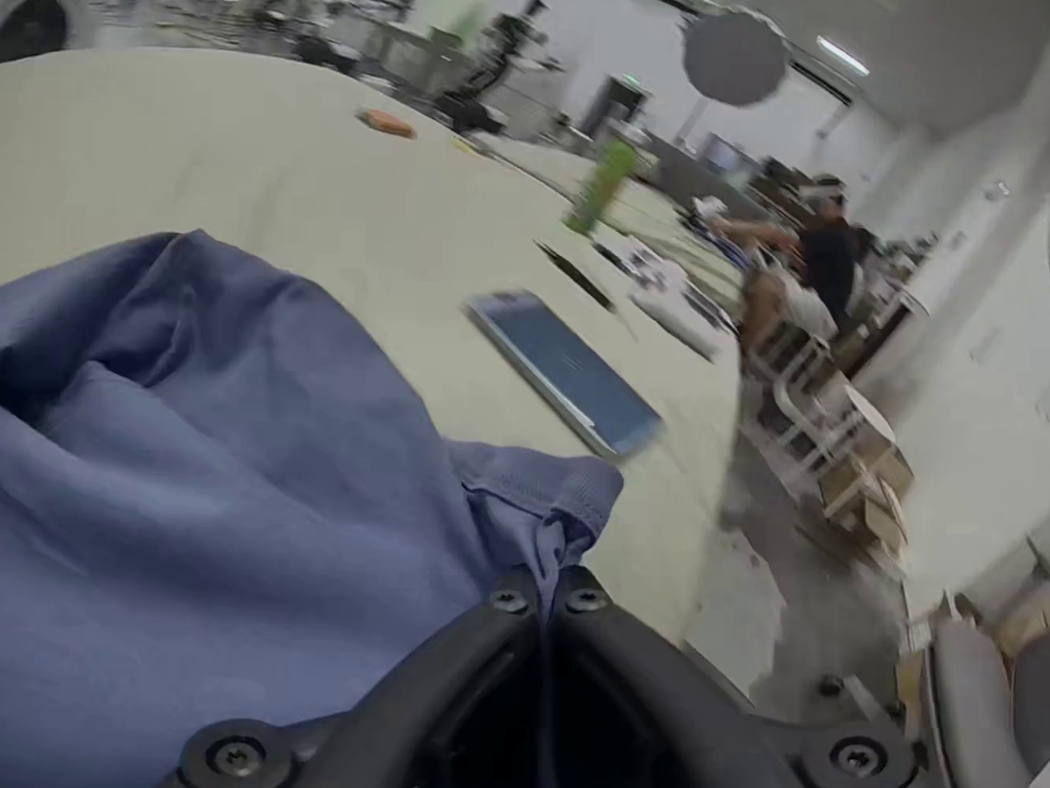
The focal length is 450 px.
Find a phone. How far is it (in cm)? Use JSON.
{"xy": [605, 411], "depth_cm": 28.4}
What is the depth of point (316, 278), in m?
0.253
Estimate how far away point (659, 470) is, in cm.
27.8
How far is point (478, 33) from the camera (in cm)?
396.6
